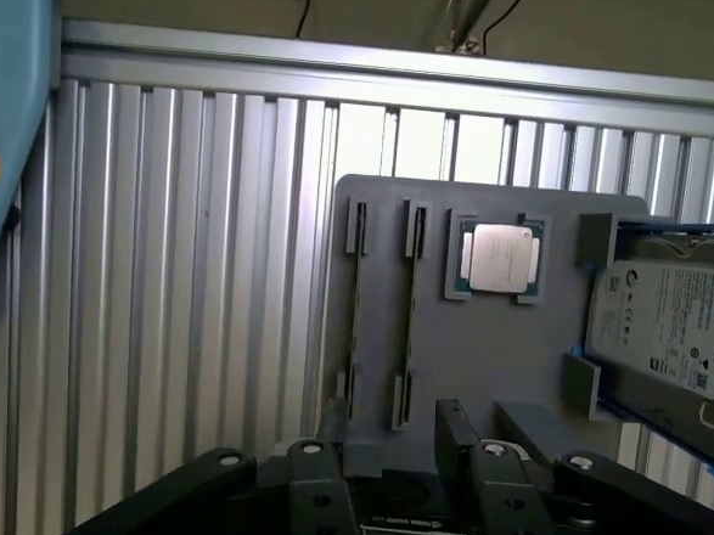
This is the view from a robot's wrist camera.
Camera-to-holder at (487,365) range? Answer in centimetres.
Somewhere near 31.9 cm.
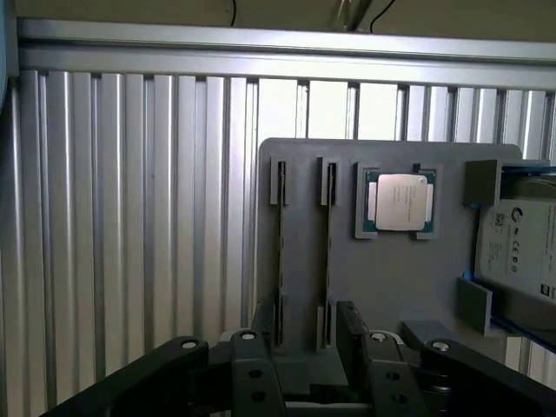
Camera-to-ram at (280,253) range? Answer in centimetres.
Somewhere near 26.3 cm.
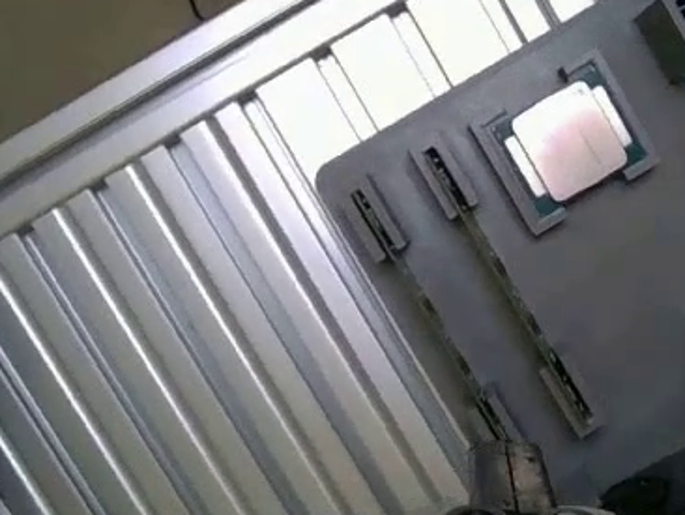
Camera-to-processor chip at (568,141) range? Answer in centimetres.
Somewhere near 30.6 cm.
